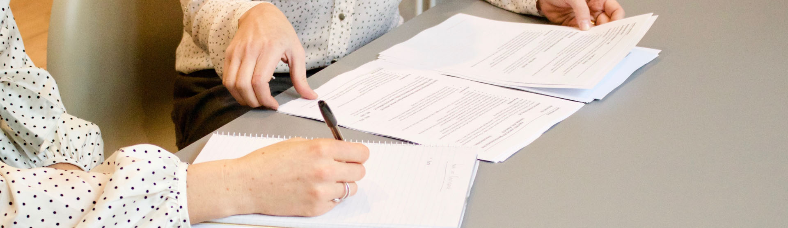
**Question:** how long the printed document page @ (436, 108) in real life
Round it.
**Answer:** About 0.28 m.

